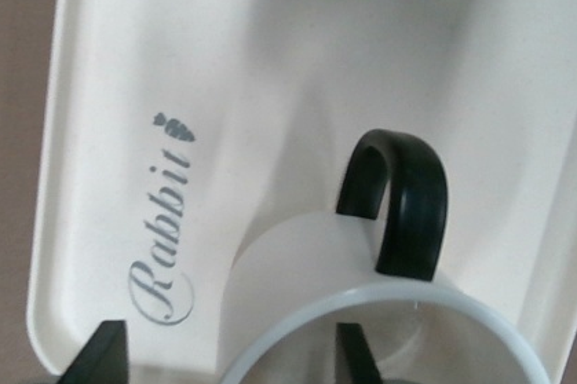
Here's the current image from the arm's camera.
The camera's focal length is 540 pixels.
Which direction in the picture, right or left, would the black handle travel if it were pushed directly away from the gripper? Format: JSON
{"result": "right"}

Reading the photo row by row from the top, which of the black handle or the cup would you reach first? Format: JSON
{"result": "the black handle"}

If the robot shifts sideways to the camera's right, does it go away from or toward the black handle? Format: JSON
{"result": "toward"}

